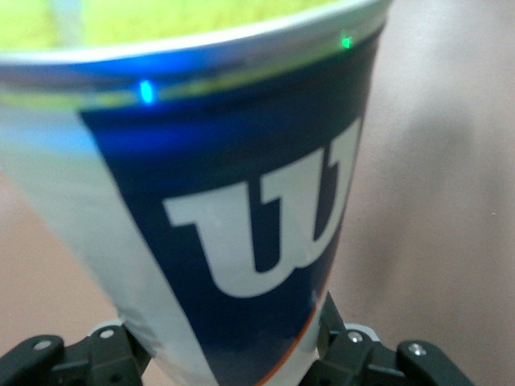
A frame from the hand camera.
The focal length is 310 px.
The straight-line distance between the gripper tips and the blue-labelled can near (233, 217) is 11.8 cm.
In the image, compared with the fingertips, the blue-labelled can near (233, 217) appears higher.
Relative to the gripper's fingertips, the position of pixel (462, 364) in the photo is lower.
